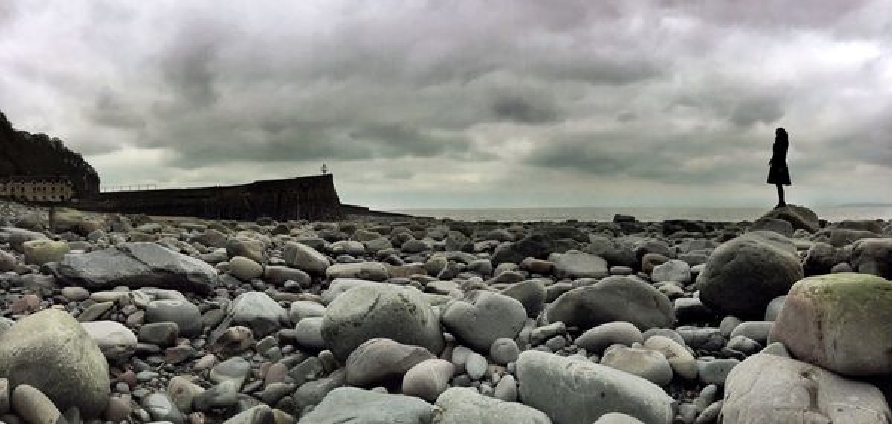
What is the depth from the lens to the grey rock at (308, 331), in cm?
439.8
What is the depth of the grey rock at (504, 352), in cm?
410.2
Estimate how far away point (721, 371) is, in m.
3.807
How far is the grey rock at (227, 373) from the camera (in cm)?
406.6
